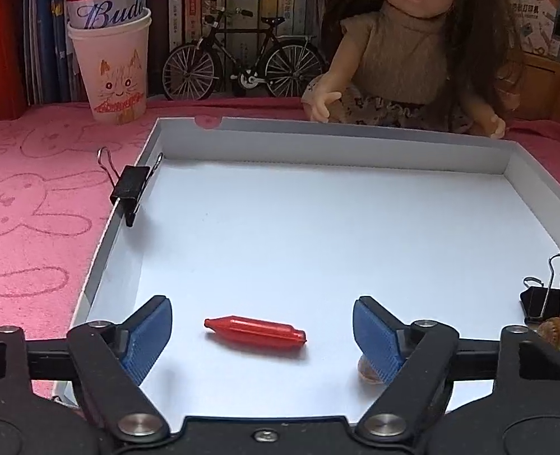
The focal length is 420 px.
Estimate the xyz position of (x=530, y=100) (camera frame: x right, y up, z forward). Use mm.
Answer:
(306, 149, 426)

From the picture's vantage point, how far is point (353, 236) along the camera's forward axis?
9.94 inches

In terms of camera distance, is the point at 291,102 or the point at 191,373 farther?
the point at 291,102

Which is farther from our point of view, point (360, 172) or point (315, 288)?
point (360, 172)

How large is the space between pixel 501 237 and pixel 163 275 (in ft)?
0.725

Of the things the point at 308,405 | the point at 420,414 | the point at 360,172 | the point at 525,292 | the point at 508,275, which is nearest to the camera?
the point at 420,414

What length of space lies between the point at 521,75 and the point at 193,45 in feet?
1.213

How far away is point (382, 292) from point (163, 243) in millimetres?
123

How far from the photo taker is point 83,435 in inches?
2.14

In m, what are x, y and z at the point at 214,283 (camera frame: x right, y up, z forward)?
(-0.033, -0.029, 0.211)

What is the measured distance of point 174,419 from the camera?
15.1cm

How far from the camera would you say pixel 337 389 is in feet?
0.557

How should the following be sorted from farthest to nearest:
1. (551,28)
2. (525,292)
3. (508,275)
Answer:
(551,28), (508,275), (525,292)

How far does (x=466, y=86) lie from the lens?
335 mm

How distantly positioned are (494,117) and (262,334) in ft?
0.898

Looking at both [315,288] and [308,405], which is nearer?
[308,405]

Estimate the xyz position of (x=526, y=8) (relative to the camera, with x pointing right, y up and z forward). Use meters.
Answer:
(0.288, 0.246, 0.371)

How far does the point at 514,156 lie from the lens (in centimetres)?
31.4

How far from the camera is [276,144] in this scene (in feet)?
0.998

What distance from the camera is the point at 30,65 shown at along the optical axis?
36.0 centimetres

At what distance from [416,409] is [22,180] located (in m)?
0.309

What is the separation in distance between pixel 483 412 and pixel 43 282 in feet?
0.703

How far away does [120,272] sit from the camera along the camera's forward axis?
0.195m
